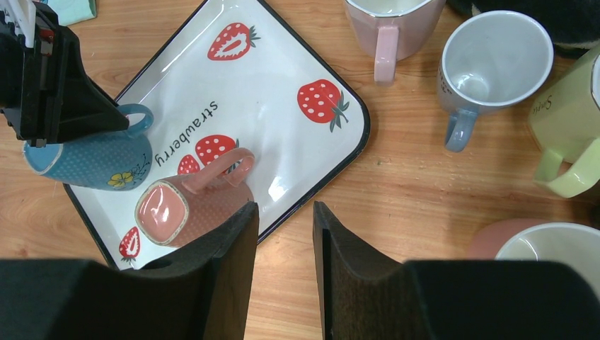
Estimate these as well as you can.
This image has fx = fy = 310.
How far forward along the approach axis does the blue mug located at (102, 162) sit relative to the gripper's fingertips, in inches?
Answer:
About 5.2 in.
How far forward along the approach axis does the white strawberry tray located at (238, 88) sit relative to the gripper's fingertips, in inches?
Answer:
About 8.8 in.
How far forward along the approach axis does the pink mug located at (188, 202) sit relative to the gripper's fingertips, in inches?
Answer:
About 2.3 in.
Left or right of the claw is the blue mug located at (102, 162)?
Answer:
Left.
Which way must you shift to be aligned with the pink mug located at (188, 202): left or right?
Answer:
Left.
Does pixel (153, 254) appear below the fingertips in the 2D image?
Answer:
Yes.
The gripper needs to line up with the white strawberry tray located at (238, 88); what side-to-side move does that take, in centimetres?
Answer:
Left by 6.4 cm.
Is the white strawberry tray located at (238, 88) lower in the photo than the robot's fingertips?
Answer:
No.
